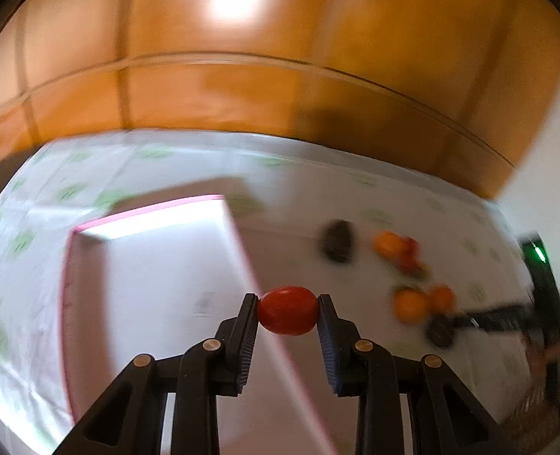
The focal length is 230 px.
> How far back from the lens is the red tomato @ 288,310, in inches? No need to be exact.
4 inches
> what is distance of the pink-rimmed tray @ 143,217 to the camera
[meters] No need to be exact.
0.23 meters
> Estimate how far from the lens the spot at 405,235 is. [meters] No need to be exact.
0.34 meters
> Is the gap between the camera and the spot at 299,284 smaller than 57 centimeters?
Yep
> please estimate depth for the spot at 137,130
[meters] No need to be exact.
0.40 meters
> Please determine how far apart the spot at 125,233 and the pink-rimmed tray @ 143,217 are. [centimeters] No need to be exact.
3 centimeters
